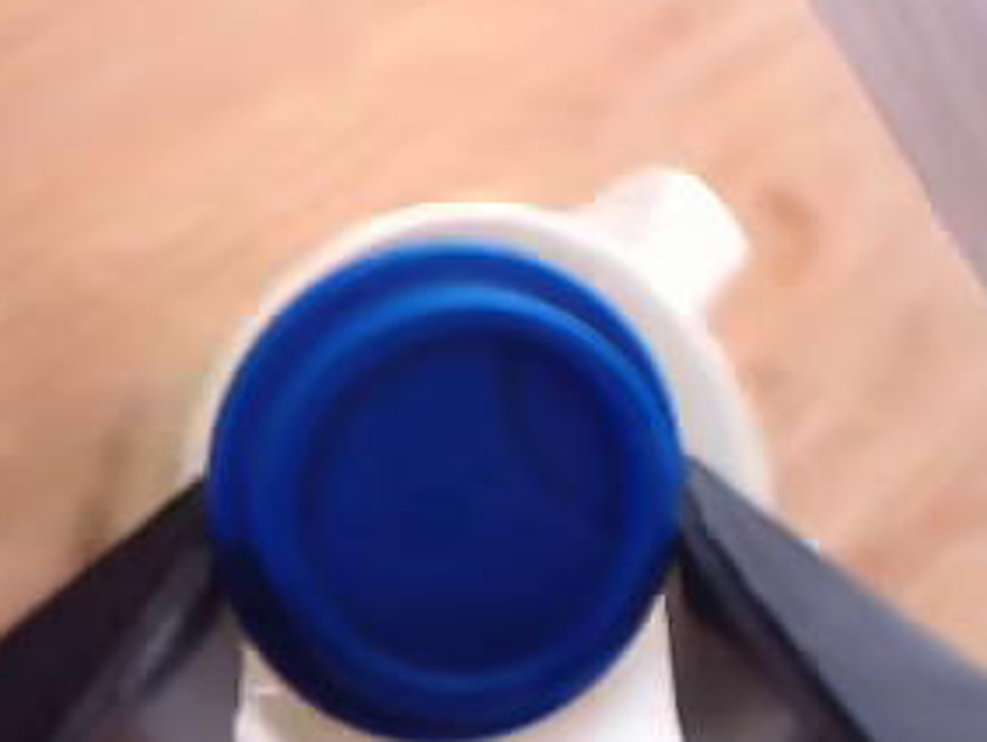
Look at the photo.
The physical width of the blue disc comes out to 3.5 cm.
